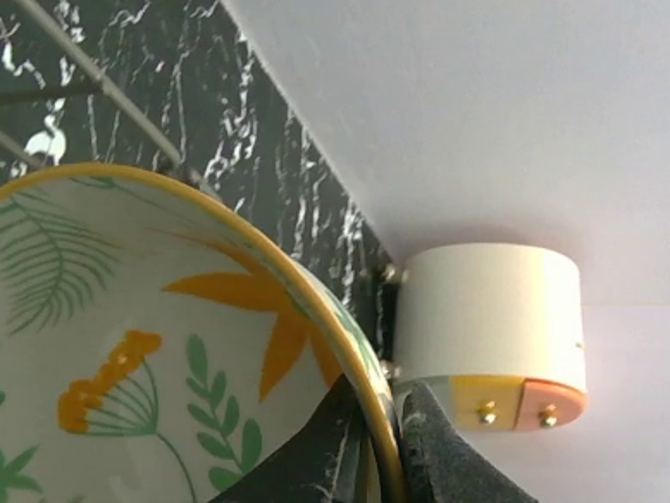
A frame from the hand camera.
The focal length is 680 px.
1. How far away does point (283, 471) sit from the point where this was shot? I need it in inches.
Roughly 3.6 inches.
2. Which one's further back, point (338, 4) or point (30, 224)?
Point (338, 4) is further away.
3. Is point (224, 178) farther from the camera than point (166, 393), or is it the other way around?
Looks like point (224, 178).
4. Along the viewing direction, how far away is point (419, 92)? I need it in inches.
22.6 inches.
